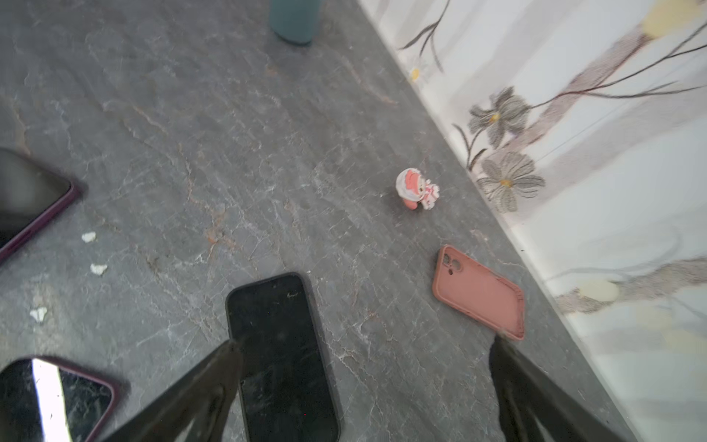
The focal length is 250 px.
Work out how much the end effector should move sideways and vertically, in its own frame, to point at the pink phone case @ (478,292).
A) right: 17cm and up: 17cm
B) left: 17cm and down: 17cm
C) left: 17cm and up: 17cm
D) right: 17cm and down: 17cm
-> D) right: 17cm and down: 17cm
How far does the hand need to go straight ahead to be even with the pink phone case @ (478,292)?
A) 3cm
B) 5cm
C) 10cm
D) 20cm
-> D) 20cm
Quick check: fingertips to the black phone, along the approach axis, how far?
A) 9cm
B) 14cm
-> A) 9cm
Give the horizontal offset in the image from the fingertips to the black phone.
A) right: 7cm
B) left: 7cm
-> B) left: 7cm
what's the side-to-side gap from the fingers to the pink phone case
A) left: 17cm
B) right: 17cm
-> B) right: 17cm
